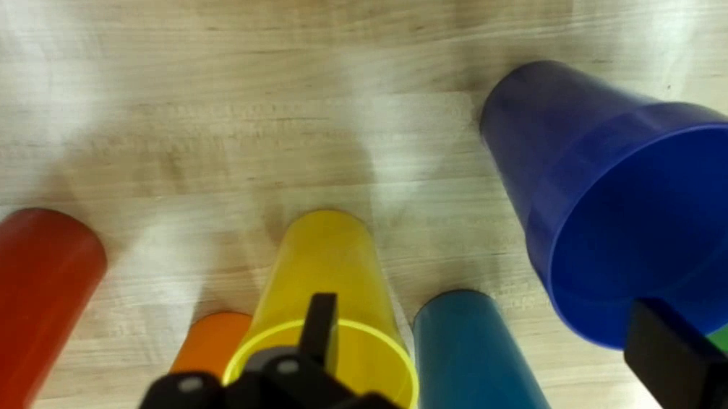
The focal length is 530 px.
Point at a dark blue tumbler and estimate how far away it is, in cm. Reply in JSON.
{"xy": [658, 191], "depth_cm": 23.6}
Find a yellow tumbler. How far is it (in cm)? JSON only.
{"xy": [327, 261], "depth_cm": 26.3}
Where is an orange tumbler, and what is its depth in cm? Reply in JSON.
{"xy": [9, 290], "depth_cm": 25.6}
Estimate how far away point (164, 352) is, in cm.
37.9
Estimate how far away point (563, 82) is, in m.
0.243
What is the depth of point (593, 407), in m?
0.444
